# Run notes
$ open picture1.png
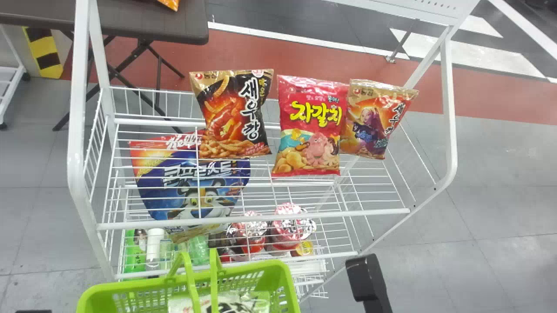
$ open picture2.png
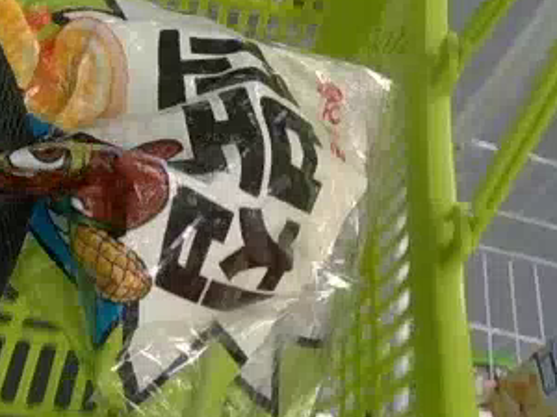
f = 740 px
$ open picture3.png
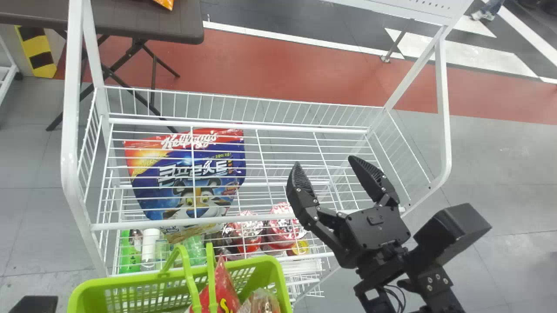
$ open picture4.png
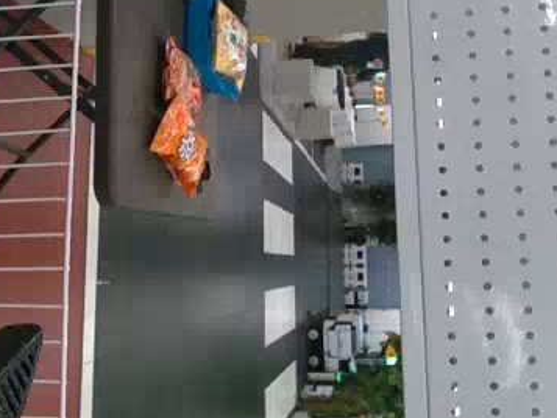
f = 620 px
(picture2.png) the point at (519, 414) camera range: 521mm
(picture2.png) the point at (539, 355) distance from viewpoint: 524mm
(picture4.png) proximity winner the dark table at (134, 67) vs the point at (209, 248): the dark table at (134, 67)
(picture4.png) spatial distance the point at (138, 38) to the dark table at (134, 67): 68mm
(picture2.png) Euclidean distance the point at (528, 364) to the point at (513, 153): 366mm
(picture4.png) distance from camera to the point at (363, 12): 2182mm
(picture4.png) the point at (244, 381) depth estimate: 5098mm
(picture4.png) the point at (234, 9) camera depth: 1736mm
